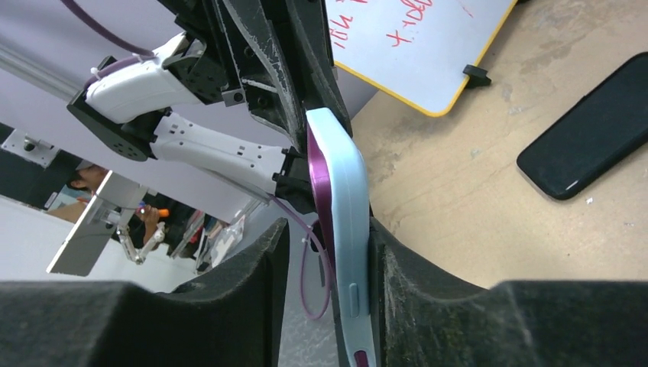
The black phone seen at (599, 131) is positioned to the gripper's right.
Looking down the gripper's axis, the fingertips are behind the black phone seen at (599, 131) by 15.4 cm.
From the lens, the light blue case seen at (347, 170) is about 10.9 cm away.
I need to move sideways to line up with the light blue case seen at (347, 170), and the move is 0.7 cm right.
